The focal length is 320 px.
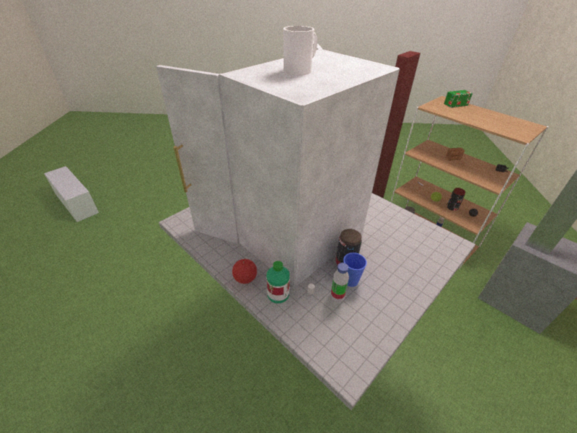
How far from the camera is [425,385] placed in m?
1.641

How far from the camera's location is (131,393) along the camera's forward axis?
1.592 meters

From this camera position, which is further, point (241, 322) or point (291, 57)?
point (241, 322)

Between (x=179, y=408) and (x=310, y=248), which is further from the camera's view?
(x=179, y=408)

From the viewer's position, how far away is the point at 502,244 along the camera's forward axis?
8.005ft

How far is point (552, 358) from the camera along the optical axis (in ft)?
5.778

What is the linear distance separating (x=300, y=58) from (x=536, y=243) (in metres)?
1.665

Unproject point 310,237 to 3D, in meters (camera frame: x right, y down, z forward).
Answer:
(0.065, 0.061, 0.947)

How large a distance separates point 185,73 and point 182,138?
7.88 inches

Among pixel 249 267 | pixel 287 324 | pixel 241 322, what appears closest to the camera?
pixel 287 324

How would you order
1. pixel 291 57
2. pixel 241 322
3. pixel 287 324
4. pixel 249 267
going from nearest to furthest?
pixel 291 57 < pixel 287 324 < pixel 249 267 < pixel 241 322

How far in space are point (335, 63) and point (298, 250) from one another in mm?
534

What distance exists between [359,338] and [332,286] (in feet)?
0.533

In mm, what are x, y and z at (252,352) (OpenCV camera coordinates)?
(-197, 751, 1762)

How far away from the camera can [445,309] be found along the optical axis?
199.2cm

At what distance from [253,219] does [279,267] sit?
19.3 centimetres

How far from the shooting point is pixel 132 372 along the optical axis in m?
1.670

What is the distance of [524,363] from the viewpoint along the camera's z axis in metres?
1.737

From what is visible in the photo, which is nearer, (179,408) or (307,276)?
(307,276)

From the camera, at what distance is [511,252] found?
1.770 meters

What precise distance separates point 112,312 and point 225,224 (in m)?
1.294

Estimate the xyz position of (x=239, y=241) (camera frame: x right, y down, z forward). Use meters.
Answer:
(-0.179, 0.092, 1.175)

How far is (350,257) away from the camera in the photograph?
3.387ft
